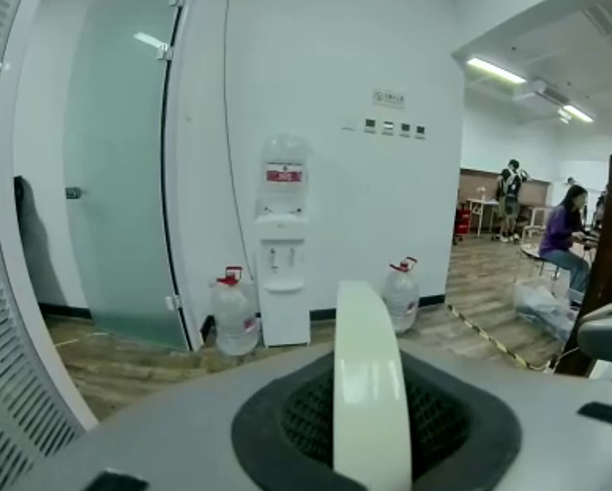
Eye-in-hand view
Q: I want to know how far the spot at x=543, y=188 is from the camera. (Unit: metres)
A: Somewhere near 3.913 metres.
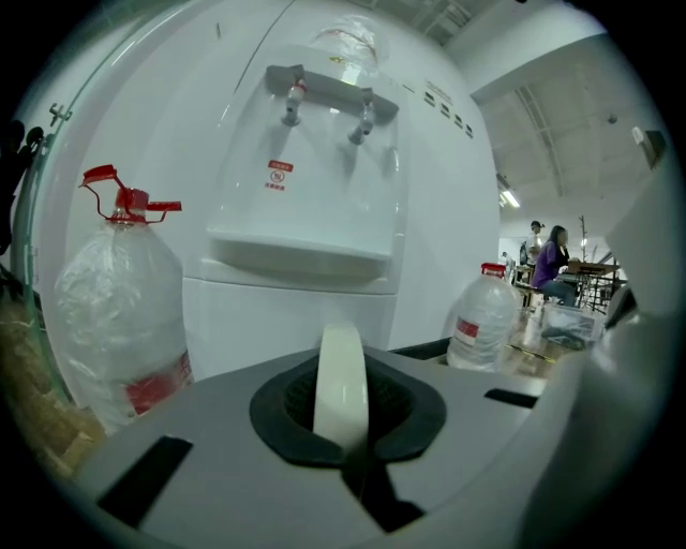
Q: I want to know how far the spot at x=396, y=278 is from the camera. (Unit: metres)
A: Somewhere near 0.238 metres.
